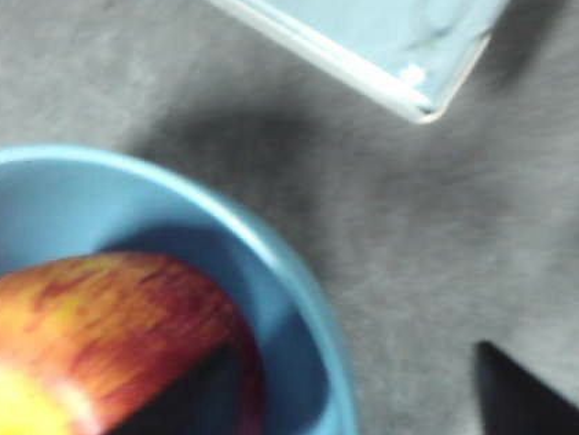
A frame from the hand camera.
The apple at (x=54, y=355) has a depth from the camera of 11.7 cm.
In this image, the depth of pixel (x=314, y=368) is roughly 16.3 cm.
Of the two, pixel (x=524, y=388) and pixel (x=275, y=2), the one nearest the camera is pixel (x=524, y=388).
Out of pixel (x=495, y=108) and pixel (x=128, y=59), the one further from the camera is pixel (x=128, y=59).
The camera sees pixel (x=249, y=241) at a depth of 11.2 cm.
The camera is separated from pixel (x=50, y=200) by 15.6 cm.
